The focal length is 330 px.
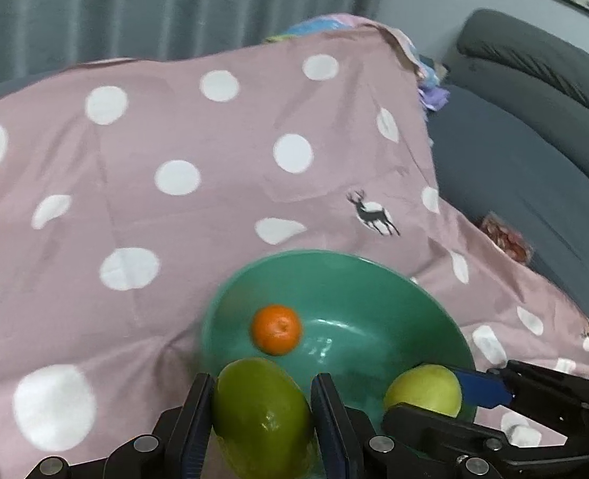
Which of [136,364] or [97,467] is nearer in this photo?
[97,467]

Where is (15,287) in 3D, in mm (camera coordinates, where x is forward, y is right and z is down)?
(258, -302, 37)

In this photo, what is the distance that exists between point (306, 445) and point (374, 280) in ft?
0.72

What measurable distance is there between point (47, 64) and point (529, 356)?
1.20m

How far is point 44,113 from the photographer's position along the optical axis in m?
0.37

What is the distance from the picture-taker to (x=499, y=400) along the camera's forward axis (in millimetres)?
133

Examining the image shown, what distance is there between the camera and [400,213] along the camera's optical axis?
0.58 m

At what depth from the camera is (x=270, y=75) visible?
56.2cm

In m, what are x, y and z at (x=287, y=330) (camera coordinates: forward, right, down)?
(0.266, -0.005, 0.076)

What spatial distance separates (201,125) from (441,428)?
0.53 metres

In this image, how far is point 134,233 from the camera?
14.65 inches

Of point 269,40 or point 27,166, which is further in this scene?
point 269,40

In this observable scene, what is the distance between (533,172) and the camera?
23.64 inches

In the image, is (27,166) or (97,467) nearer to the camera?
(97,467)

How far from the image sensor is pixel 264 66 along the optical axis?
561 mm

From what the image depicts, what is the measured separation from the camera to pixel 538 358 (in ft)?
1.25

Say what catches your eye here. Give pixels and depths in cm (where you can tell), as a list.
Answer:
- grey sofa (559, 158)
- teal bowl (401, 317): 29.0 cm
- pink polka-dot cloth (108, 189): 41.6 cm
- dark green oval fruit (260, 447): 8.5 cm

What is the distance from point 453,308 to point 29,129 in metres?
0.68
